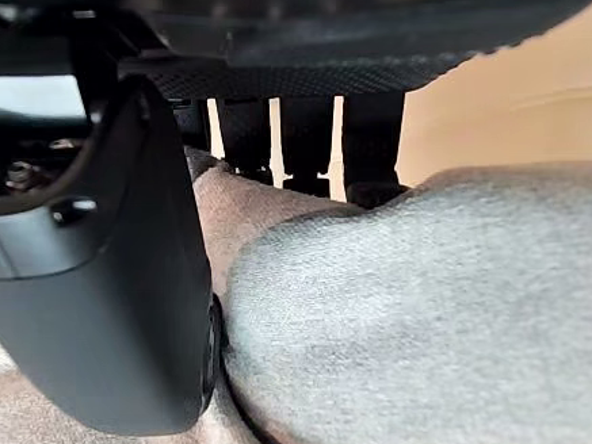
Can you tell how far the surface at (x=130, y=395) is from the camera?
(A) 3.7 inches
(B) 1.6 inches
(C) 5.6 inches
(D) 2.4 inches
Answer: D
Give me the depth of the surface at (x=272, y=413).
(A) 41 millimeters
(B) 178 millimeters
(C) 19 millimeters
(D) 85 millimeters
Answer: D
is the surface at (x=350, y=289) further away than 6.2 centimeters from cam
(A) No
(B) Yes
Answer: B
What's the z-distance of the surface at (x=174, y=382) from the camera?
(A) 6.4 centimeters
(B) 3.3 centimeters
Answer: A
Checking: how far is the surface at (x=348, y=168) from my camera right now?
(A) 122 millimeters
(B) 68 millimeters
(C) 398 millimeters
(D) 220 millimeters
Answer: A
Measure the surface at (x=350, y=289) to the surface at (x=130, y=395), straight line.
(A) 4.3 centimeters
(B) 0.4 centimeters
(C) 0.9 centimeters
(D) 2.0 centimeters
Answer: A
